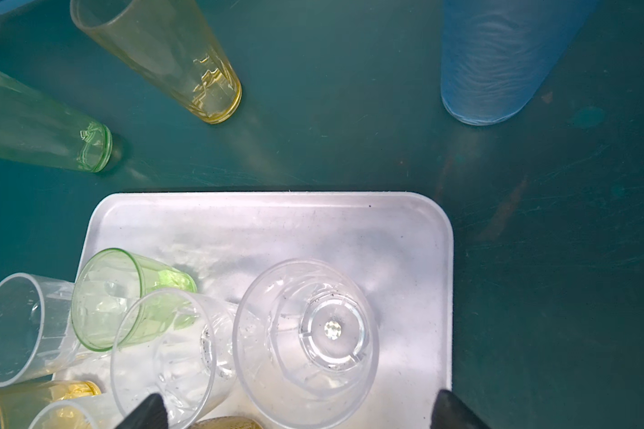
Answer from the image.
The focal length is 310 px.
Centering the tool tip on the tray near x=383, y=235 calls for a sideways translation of 2.9 inches to the right.
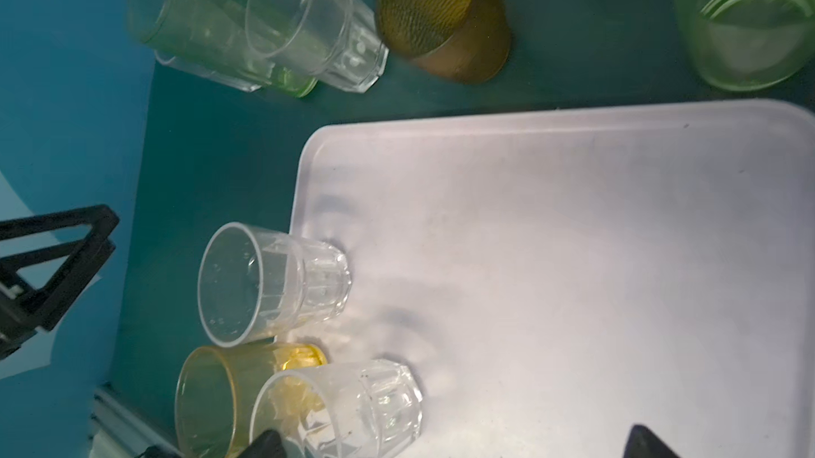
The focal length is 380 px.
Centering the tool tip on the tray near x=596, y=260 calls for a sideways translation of 3.5 inches to the right.
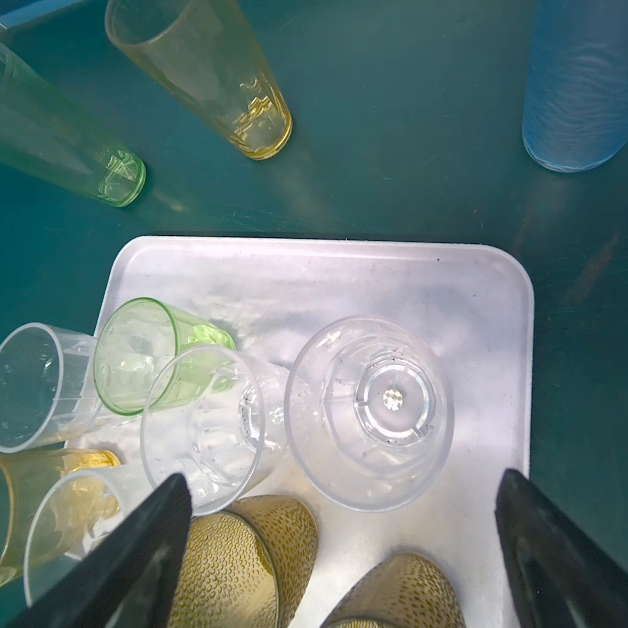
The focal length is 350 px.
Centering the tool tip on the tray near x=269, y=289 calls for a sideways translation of 2.3 inches to the left.
